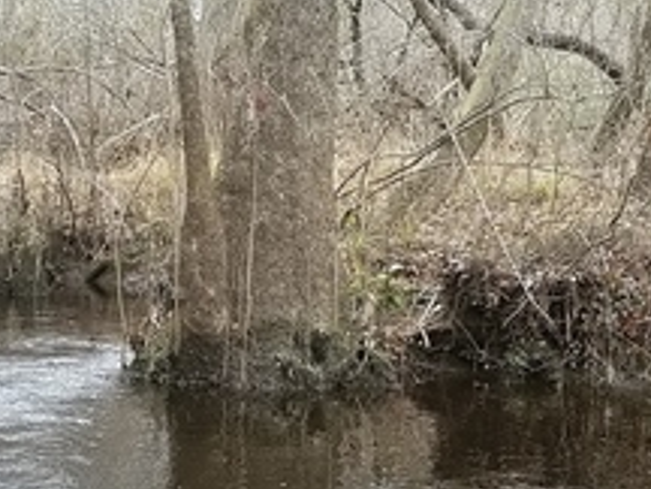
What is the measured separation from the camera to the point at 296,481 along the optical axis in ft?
26.7

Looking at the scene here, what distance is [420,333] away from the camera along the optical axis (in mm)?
12069

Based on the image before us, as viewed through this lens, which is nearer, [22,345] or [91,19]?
[22,345]

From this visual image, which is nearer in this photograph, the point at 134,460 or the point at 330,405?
the point at 134,460

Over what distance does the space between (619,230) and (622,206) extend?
0.71 ft

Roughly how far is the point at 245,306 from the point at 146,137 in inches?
185

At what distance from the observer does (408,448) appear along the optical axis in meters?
9.33

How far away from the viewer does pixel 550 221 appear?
12.1 meters

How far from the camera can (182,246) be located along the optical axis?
10.8 m

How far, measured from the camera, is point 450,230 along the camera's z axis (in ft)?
41.4

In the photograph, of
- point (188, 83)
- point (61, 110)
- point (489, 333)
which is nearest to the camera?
point (188, 83)

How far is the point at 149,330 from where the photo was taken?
457 inches

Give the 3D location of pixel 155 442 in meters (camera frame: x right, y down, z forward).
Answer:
(-1.18, 1.37, 9.08)

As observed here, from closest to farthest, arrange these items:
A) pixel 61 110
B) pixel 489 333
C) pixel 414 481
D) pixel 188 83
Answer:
pixel 414 481, pixel 188 83, pixel 489 333, pixel 61 110

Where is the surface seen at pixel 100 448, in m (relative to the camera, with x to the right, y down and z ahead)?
(-1.51, 1.37, 8.75)

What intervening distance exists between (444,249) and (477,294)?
0.51 metres

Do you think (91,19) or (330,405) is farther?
(91,19)

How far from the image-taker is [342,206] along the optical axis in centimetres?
1239

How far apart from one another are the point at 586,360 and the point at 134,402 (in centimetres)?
429

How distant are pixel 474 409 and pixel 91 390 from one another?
315 centimetres

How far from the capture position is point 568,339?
12.4 m

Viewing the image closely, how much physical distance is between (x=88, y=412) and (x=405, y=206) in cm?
424

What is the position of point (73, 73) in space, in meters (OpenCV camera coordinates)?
(-3.23, -2.19, 16.78)
